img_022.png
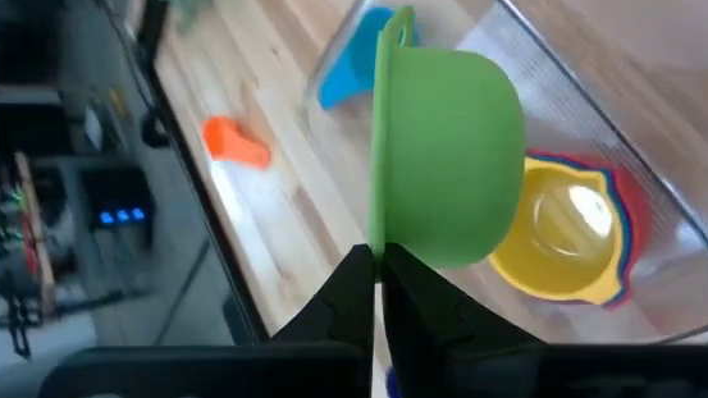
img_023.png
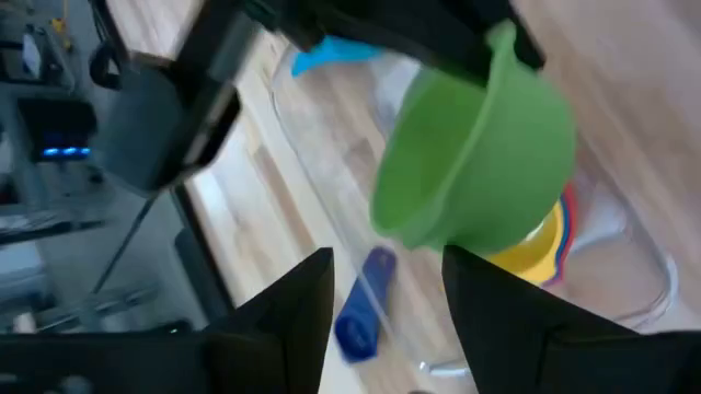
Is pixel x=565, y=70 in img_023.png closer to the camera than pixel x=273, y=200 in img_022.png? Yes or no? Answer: Yes
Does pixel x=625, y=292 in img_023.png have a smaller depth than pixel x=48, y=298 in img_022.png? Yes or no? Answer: Yes
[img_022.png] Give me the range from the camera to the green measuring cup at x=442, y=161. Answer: About 104 millimetres
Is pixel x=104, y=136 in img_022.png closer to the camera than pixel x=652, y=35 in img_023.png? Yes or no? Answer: No
